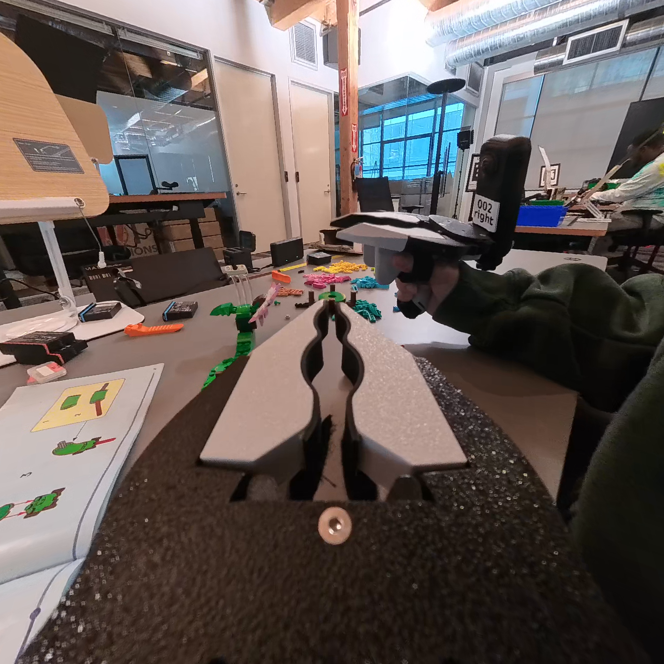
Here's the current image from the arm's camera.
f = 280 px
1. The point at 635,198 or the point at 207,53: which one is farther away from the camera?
Measured from the camera, the farther of the point at 635,198 and the point at 207,53 is the point at 207,53.
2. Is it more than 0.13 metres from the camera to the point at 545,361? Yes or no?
yes
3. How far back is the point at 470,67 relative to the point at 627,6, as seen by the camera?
Along the optical axis, the point at 470,67 is offset behind the point at 627,6 by 1.66 metres.
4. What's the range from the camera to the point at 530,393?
The point at 530,393 appears at a camera distance of 0.25 metres.
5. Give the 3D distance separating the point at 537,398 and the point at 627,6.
The point at 537,398 and the point at 627,6 are 5.89 metres apart.
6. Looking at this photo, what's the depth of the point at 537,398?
From the viewpoint of this photo, the point at 537,398 is 0.24 metres away.
